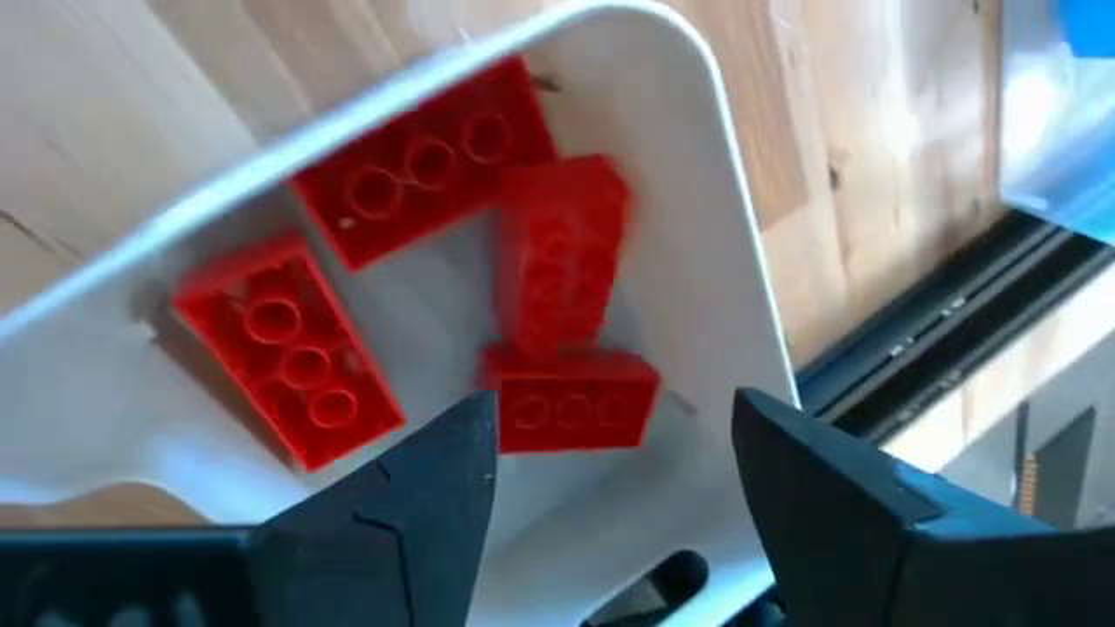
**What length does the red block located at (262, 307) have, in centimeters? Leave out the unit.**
6.5

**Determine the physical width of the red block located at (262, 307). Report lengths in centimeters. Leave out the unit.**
3.2

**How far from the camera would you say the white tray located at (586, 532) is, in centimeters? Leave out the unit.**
24.1

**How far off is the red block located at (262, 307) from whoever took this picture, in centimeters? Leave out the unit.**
14.7

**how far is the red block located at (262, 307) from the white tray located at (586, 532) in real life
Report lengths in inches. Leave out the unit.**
6.3

